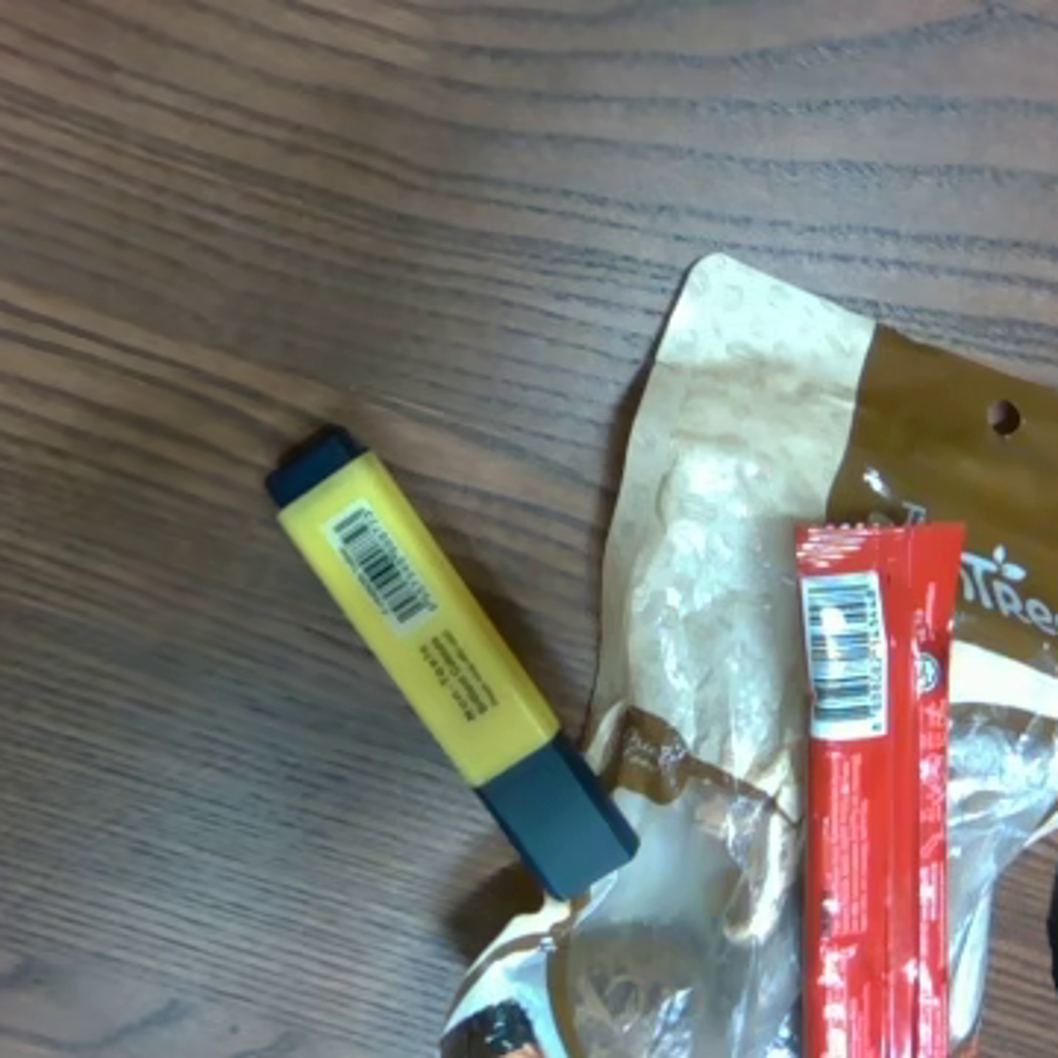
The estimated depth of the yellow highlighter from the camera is two hundred four millimetres.
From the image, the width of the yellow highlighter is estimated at twenty-four millimetres.
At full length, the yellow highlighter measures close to one hundred sixteen millimetres.
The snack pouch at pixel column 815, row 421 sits two hundred two millimetres from the camera.
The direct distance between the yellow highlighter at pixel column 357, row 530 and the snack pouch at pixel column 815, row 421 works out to one hundred millimetres.
